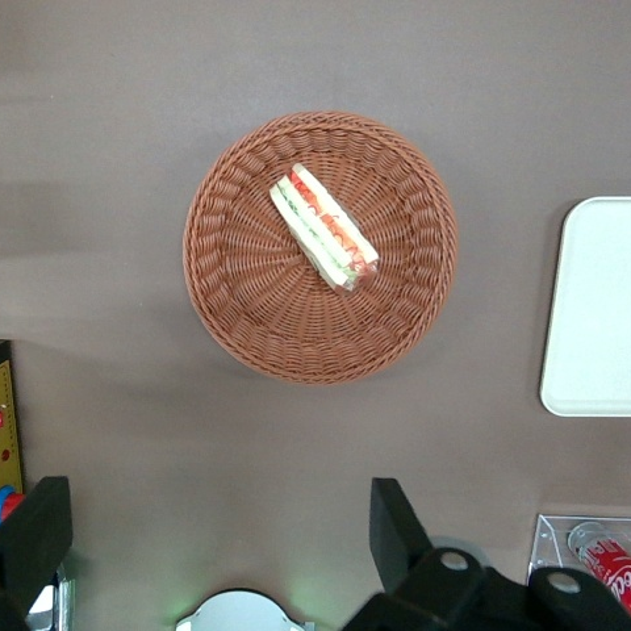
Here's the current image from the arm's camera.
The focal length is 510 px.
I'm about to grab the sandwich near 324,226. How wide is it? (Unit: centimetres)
5.3 cm
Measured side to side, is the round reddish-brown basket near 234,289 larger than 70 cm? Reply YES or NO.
NO
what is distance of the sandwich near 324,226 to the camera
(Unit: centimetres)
49.5 cm
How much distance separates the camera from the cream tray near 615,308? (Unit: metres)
0.596 m
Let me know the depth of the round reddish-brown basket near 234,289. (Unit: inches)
23.7 in
